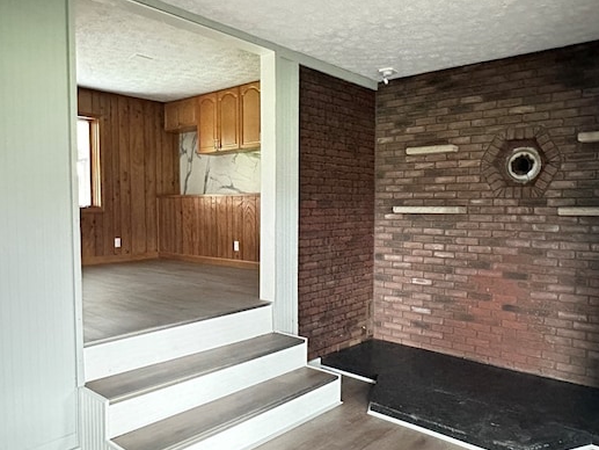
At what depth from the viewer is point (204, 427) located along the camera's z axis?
2.61 m

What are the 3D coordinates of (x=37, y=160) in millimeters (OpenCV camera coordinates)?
(-1360, -333, 2493)

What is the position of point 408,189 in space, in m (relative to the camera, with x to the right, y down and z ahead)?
(1.05, -0.34, 4.60)

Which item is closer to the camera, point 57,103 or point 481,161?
point 57,103

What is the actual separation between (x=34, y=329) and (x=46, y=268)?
323mm

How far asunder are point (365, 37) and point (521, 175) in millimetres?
1711

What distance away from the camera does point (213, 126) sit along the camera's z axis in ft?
19.8

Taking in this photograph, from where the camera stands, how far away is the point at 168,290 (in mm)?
4379

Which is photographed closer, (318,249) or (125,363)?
(125,363)

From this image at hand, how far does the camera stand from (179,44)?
13.7 ft

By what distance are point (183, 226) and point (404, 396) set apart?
4163mm

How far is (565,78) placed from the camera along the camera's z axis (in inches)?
146

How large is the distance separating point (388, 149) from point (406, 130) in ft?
0.82

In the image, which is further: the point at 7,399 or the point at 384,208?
the point at 384,208

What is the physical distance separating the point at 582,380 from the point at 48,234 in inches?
152

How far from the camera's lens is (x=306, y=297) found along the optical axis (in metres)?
4.08

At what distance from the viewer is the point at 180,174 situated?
23.0 feet

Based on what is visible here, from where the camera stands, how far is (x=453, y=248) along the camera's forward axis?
14.1ft

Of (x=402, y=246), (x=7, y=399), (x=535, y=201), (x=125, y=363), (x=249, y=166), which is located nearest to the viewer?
(x=7, y=399)

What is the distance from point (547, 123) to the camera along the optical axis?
3.79 metres

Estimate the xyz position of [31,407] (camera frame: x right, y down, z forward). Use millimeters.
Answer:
(-1391, 950, 2464)

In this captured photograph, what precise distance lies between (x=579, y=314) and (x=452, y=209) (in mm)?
1310

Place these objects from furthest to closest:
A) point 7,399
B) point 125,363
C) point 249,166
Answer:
point 249,166 > point 125,363 > point 7,399
